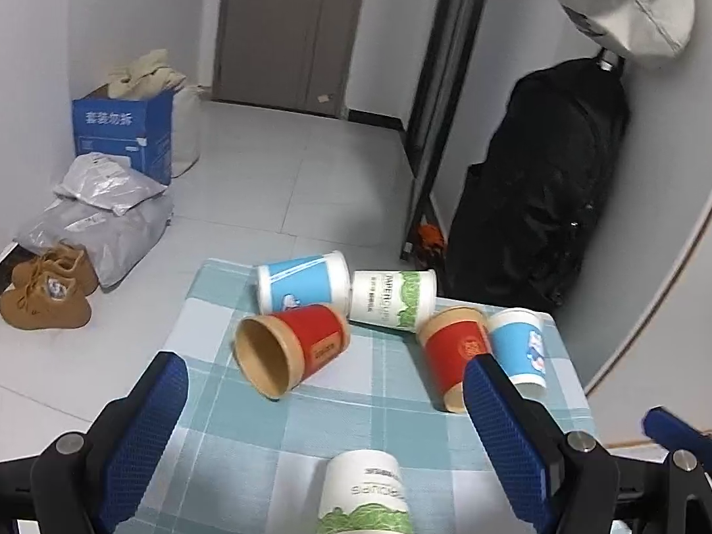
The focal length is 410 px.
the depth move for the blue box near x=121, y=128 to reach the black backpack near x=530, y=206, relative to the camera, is closer
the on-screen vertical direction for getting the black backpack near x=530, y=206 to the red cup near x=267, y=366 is down
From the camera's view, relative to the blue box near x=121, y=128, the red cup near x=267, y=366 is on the right.
